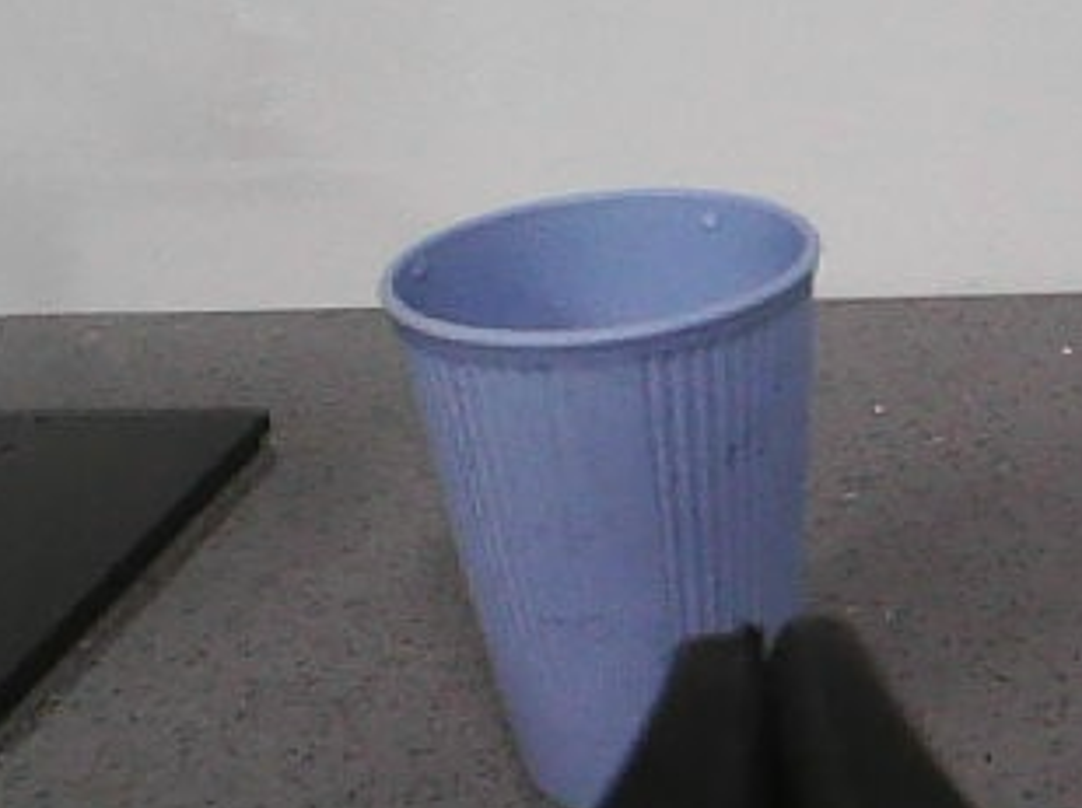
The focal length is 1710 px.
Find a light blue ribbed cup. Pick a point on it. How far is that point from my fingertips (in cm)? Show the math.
Where the fingertips would meet: pixel (786, 753), depth ~ 11.7 cm
Light blue ribbed cup: pixel (611, 344), depth ~ 28.8 cm
Forward = object depth - fingertip depth = 28.8 - 11.7 = 17.1 cm
Right of the fingertips ~ -2.9 cm
Down from the fingertips ~ -2.2 cm
Straight-line distance = sqrt(forward**2 + right**2 + down**2) = sqrt(17.1**2 + (-2.9)**2 + (-2.2)**2) = 17.5 cm
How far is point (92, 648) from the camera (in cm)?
41.7
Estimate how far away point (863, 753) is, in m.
0.093
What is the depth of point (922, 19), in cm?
56.0
